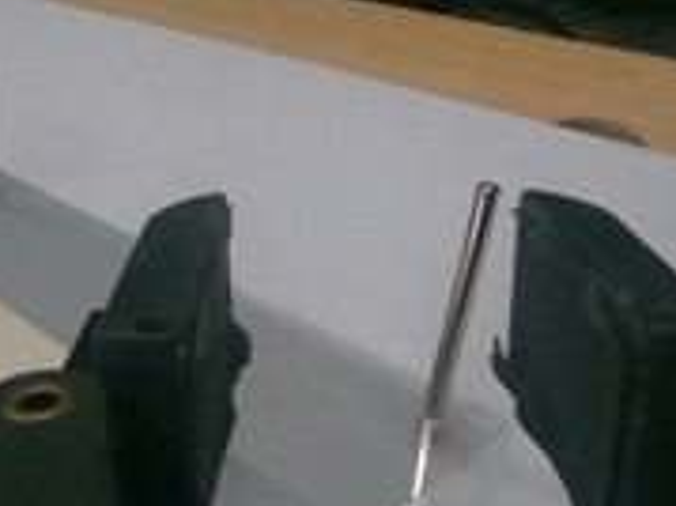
distance from camera to the spot at pixel column 466, row 402 (centimetres) = 23.6
depth excess of the spot at pixel column 413, row 262 over the spot at pixel column 606, row 443 (centimetres) = 20.1
closer one (the spot at pixel column 13, row 417, the spot at pixel column 523, row 5) = spot at pixel column 13, row 417
straight-line distance the spot at pixel column 13, row 417 to the spot at pixel column 466, row 402 (centimetres) = 18.3
the spot at pixel column 606, row 443 to the spot at pixel column 523, row 5 dist (centimetres) = 186.9
camera depth of the spot at pixel column 92, row 394 (centimetres) = 6.9
the spot at pixel column 632, row 266 distance to camera (centimetres) = 8.4
range the spot at pixel column 632, row 266 to the spot at pixel column 92, row 394 (centimetres) = 5.4
